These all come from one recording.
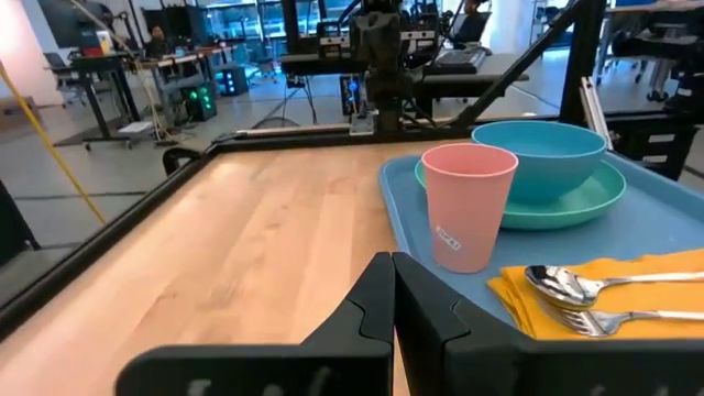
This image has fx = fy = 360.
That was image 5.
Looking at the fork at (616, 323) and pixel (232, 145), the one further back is pixel (232, 145).
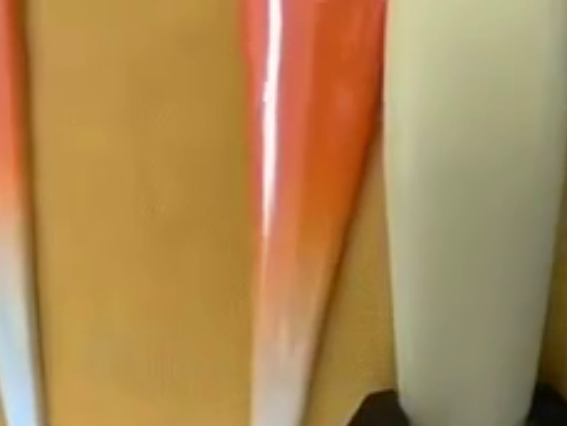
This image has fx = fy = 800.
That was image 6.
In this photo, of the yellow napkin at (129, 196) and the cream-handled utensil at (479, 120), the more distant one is the yellow napkin.
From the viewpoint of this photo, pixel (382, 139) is 9cm away.
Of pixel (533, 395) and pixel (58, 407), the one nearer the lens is pixel (533, 395).
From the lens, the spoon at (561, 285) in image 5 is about 29cm away.
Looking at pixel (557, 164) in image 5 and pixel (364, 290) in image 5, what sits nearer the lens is pixel (364, 290) in image 5.
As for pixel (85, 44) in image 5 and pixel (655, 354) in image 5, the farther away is pixel (85, 44) in image 5.
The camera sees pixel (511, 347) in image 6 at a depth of 8cm.
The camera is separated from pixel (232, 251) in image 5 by 41cm.
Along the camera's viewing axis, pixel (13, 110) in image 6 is 11cm out.
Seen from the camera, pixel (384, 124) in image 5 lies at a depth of 73cm.
